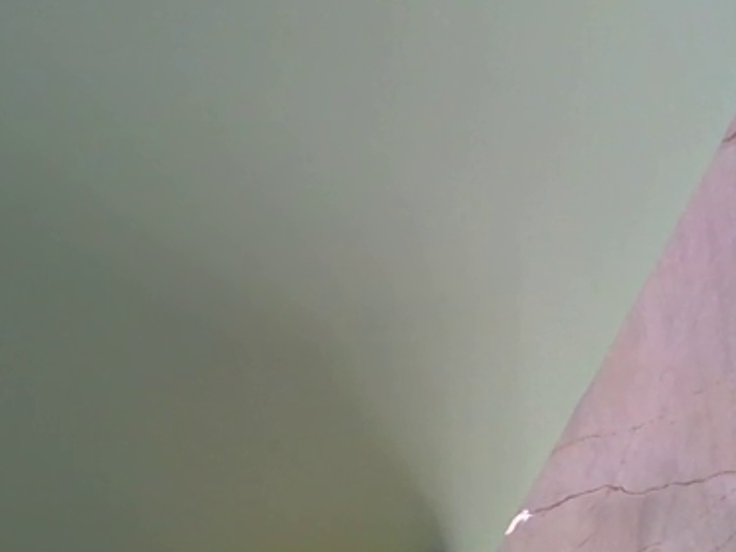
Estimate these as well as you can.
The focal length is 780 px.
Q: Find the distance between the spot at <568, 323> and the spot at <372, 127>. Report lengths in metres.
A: 0.039
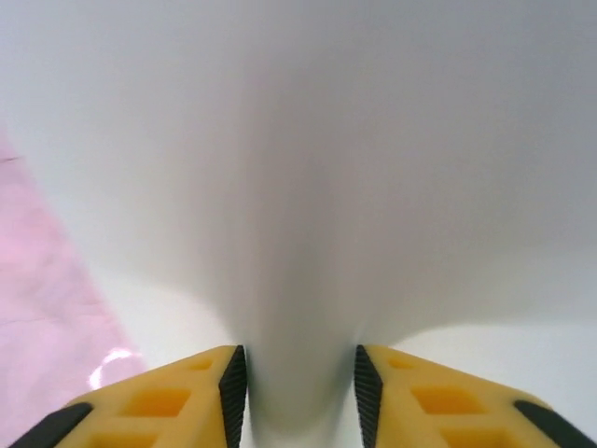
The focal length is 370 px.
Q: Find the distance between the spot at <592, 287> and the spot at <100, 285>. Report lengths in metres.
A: 0.138
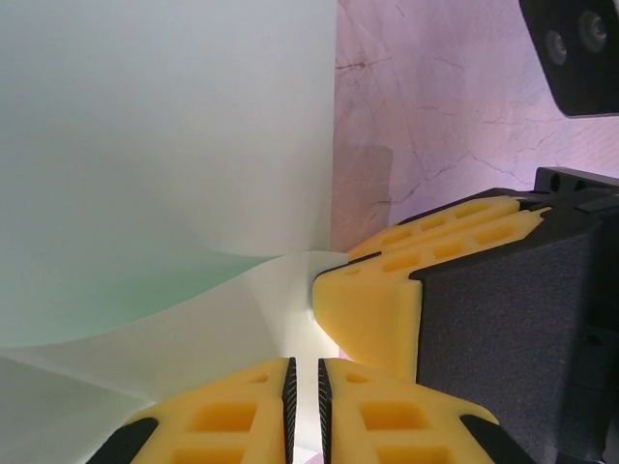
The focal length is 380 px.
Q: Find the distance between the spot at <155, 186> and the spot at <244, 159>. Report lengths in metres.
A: 0.022
